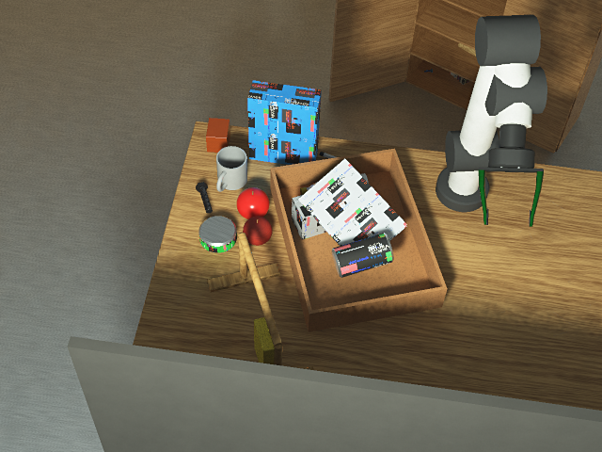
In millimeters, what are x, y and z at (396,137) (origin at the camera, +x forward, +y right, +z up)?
(3483, 351, 324)

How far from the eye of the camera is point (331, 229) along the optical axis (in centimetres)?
208.3

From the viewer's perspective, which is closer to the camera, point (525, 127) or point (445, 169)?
point (525, 127)

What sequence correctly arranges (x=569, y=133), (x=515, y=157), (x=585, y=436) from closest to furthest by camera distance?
(x=585, y=436)
(x=515, y=157)
(x=569, y=133)

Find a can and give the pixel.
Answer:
(362, 254)

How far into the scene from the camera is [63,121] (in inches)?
137.28

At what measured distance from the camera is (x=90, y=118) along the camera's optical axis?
3501mm

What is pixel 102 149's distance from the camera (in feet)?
11.201

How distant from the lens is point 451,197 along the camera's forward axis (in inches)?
86.71

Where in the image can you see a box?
(217, 134)

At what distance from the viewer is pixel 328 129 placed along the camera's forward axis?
349.9 centimetres

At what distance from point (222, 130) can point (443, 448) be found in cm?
97.6

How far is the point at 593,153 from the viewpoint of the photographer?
11.369 feet

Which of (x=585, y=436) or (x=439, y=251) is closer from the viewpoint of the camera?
(x=585, y=436)

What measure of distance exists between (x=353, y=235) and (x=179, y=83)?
5.721 ft

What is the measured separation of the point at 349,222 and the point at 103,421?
2.220ft

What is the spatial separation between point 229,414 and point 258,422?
5.4cm

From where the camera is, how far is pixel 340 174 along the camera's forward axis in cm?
210.9

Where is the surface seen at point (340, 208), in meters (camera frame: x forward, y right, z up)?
(2.092, 0.086, 0.038)
